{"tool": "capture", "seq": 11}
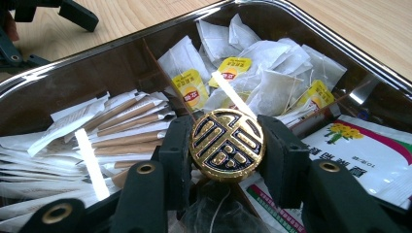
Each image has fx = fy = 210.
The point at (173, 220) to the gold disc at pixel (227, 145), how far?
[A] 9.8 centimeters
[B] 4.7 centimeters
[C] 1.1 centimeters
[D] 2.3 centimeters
B
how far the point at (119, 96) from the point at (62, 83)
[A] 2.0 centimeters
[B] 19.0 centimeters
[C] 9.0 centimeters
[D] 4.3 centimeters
D
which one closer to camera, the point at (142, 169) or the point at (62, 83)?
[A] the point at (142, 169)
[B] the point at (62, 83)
A
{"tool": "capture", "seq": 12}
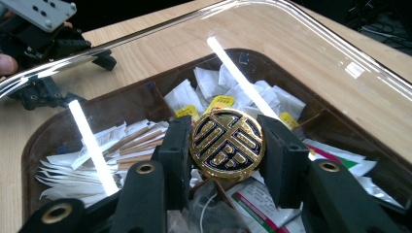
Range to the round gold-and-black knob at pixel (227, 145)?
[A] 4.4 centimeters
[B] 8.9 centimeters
B
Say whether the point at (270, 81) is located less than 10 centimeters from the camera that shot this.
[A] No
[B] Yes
A
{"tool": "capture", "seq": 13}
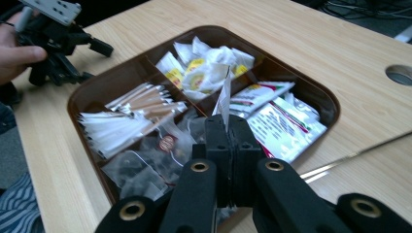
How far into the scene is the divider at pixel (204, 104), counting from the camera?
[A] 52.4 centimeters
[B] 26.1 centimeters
B
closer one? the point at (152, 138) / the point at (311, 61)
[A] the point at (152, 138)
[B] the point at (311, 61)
A
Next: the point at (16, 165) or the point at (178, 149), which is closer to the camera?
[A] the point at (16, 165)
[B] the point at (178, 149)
B
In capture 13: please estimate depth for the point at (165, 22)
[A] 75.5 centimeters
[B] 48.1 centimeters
B
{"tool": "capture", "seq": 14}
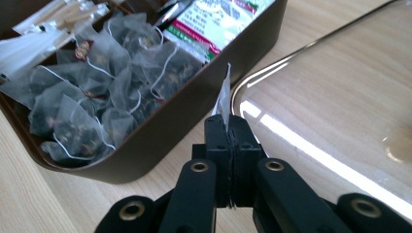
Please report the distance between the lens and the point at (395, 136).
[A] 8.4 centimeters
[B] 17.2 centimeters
B
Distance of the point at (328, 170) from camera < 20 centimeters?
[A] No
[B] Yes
B
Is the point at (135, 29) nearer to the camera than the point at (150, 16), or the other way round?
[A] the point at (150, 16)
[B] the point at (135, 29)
B
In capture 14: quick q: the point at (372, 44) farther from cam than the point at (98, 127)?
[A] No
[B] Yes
B
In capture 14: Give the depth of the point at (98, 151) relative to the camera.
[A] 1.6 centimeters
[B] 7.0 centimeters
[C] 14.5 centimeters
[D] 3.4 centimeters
C
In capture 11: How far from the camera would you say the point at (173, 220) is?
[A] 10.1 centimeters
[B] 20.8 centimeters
A
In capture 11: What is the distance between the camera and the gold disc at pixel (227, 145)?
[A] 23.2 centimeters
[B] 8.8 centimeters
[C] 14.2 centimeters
B
